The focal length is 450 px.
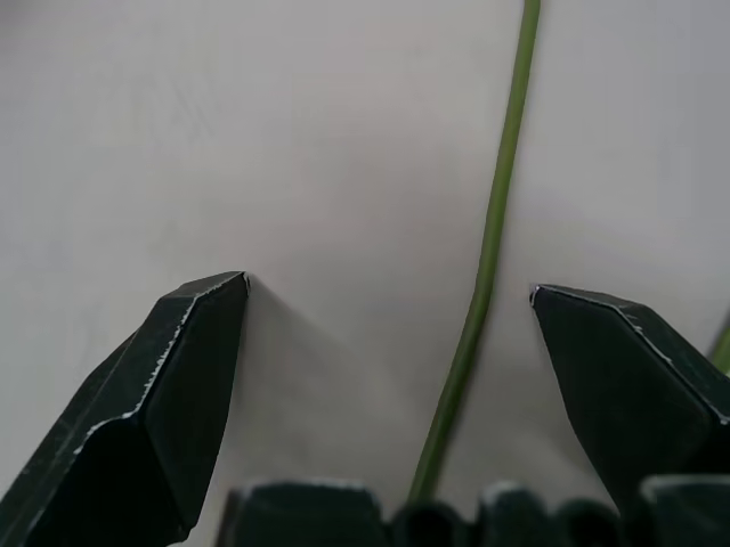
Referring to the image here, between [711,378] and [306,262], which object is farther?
[306,262]

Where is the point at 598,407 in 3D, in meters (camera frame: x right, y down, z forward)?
(0.041, 0.023, 0.076)

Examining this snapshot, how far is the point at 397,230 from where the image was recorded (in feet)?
0.339

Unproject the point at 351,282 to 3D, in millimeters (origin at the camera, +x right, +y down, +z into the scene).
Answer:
(-2, 2, 102)

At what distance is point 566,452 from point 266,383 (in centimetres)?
6.4

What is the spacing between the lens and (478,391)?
93mm

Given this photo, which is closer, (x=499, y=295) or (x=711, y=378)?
(x=711, y=378)

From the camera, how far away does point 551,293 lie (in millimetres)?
85

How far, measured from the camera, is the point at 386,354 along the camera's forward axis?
97mm

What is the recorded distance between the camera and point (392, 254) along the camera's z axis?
10.2 cm

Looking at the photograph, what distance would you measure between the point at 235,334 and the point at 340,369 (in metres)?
0.025

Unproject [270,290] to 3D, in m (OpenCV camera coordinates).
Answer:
(-0.020, 0.004, 0.104)

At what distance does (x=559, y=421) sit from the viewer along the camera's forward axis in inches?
3.56

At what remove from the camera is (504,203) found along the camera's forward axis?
0.334 feet

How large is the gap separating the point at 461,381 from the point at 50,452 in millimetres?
71

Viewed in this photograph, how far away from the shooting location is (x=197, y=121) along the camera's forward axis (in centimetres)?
12.0

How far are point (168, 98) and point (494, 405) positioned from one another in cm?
11.4

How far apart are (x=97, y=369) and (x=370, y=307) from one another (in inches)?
2.16

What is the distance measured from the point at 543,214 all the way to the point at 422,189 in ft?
0.090

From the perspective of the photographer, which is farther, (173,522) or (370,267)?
(370,267)

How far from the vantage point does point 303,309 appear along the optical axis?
0.334ft
